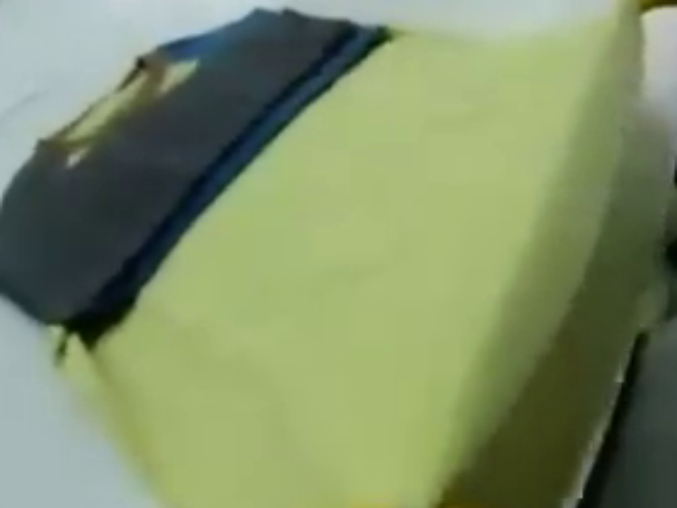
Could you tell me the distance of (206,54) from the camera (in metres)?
0.41

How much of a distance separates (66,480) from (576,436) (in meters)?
0.23

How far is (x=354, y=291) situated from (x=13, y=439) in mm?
200

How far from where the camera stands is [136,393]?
0.740 ft

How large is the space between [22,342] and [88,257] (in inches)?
2.55

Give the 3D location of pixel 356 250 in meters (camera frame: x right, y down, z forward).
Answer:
(0.008, -0.002, 0.241)

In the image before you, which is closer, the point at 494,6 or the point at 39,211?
the point at 39,211

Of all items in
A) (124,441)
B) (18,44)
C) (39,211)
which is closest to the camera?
(124,441)

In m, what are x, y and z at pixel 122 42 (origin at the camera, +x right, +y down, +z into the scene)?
(-0.238, -0.228, 0.487)

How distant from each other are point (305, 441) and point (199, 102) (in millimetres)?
268

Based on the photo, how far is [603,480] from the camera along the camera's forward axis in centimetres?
17.9

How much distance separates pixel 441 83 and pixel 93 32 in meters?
0.45

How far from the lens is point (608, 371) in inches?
7.47

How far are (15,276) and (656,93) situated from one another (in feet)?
1.50

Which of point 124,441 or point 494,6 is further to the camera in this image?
point 494,6

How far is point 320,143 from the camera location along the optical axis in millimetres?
310

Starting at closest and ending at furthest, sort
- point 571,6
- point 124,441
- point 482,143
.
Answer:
1. point 124,441
2. point 482,143
3. point 571,6

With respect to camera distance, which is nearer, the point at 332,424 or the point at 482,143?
the point at 332,424

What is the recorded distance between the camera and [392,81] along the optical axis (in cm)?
34.1

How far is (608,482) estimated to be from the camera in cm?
17.7

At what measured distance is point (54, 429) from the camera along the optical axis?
223mm

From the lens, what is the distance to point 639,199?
0.24m

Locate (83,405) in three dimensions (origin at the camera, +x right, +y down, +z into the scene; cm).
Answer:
(-13.1, 7.2, 22.9)
